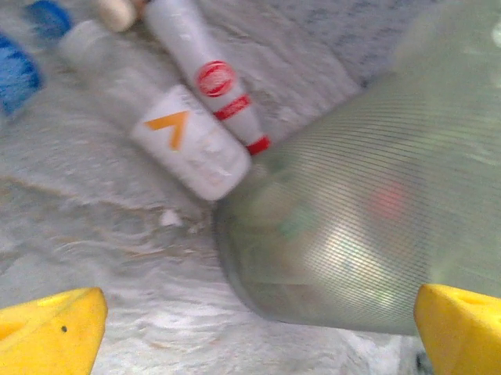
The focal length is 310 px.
(1) Poking the orange label near (176, 120) so it drifts toward the blue label near (21, 81): right or left side, as the camera sees it?
(A) right (B) left
Solution: A
(2) A vertical line starts at the photo's centre and slides sideways. To cross the blue label near (21, 81) before reaching a side edge, which way should it slide, left or right?
(A) left (B) right
Solution: A
(3) From the camera's view, to which side is the orange label near (176, 120) displaced from the gripper, left or right?
(A) right (B) left
Solution: B
